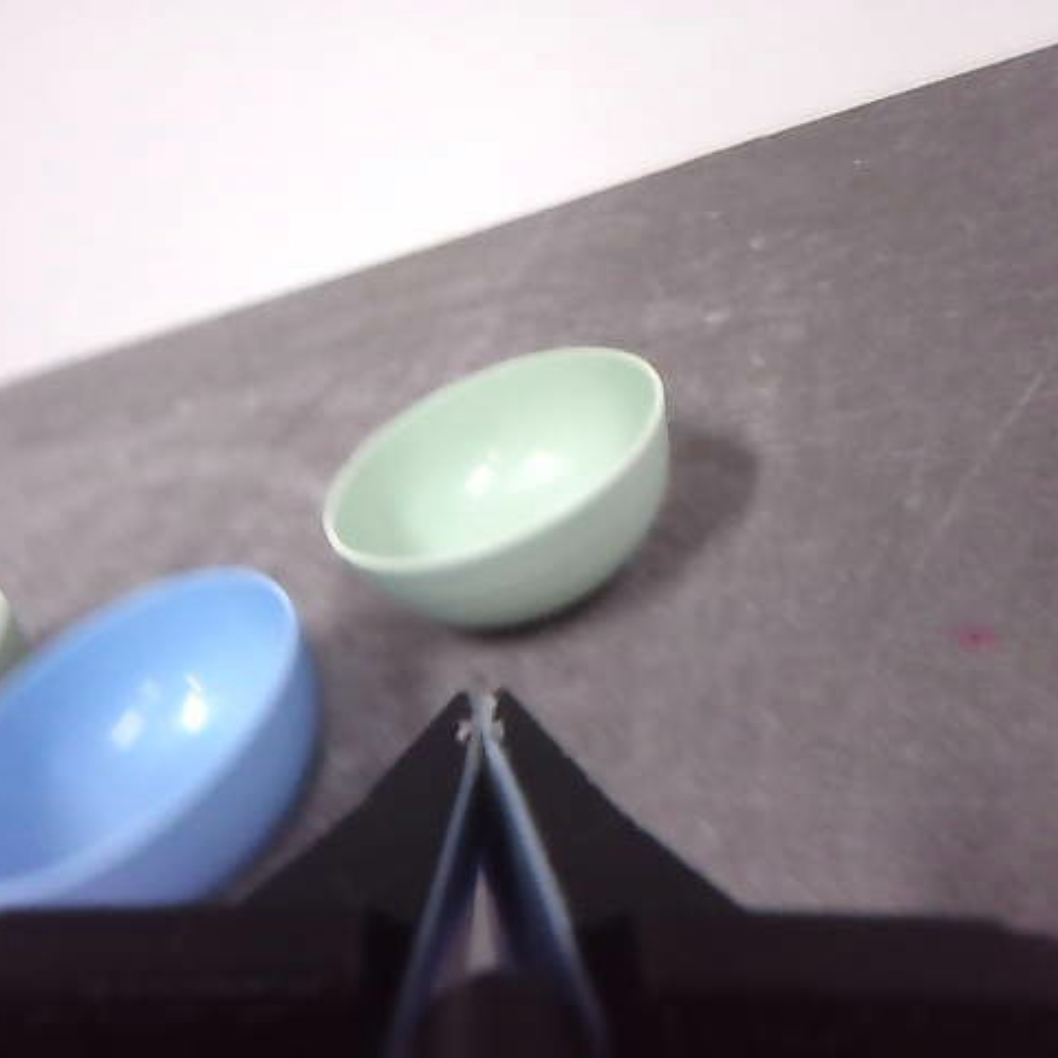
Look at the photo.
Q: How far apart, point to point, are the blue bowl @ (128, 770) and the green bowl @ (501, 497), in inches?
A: The distance is about 7.3 in.
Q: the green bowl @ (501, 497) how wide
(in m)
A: Just about 0.117 m.
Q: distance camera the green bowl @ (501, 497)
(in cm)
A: Its depth is about 43.3 cm.
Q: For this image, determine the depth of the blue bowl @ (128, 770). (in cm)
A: The depth is 38.0 cm.
